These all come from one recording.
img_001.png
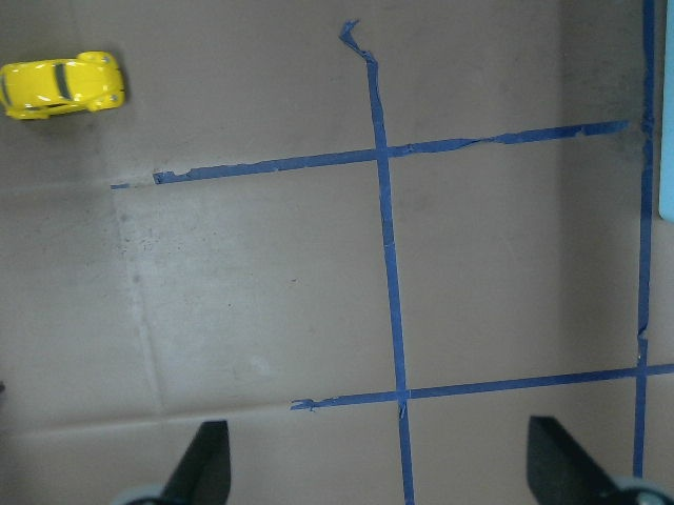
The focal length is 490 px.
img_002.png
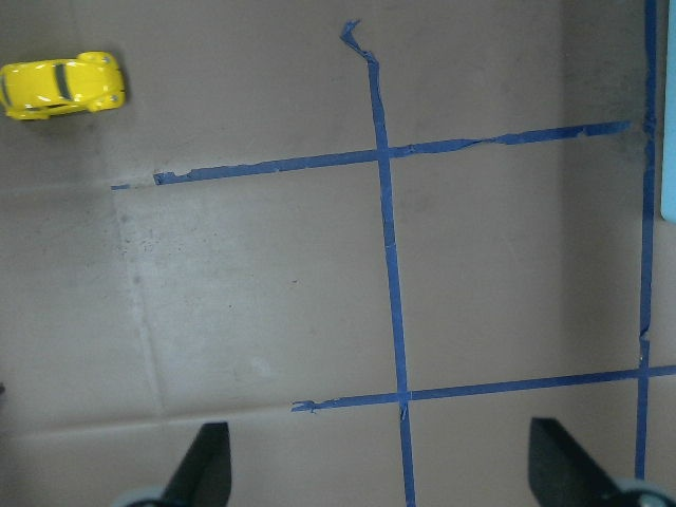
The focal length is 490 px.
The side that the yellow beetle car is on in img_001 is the left.
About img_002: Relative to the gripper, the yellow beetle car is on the left.
